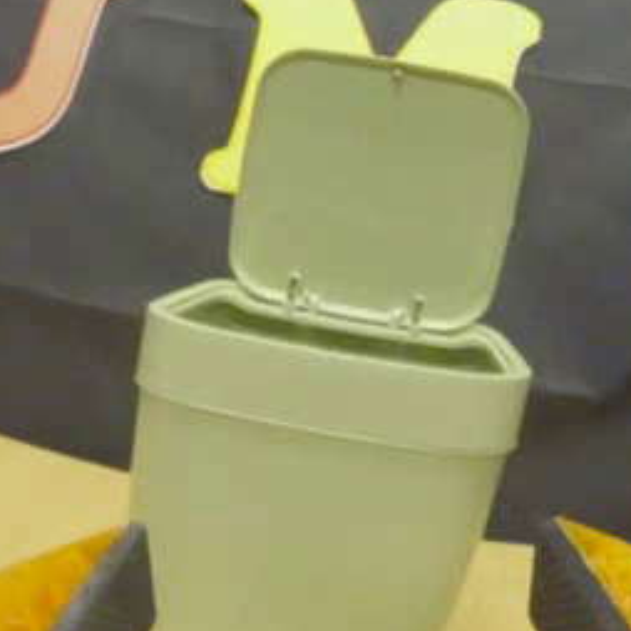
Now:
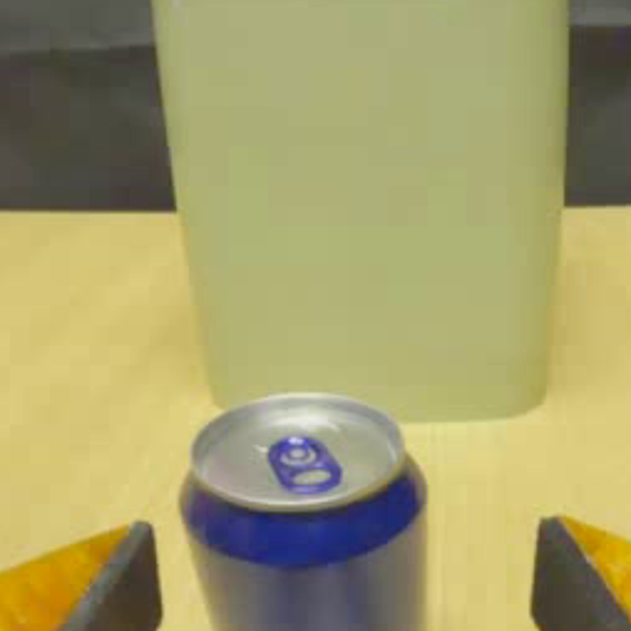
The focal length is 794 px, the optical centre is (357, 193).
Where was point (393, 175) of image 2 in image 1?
[304, 597]
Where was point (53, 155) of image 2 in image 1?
[0, 383]
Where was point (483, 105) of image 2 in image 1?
[394, 562]
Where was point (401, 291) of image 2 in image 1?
out of view
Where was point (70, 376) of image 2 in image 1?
out of view
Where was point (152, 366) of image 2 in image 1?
out of view
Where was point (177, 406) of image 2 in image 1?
out of view
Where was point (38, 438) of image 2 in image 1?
out of view
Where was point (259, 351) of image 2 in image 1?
out of view
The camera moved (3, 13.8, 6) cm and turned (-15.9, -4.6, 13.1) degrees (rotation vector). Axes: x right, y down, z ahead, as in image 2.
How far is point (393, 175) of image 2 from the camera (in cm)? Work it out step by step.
Match in image 1: (304, 597)
Lens distortion: too large to triangulate
Depth by eye ≈ 35.8 cm
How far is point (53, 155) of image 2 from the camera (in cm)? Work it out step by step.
Match in image 1: (0, 383)
Lens distortion: too large to triangulate
Depth by eye ≈ 85.2 cm
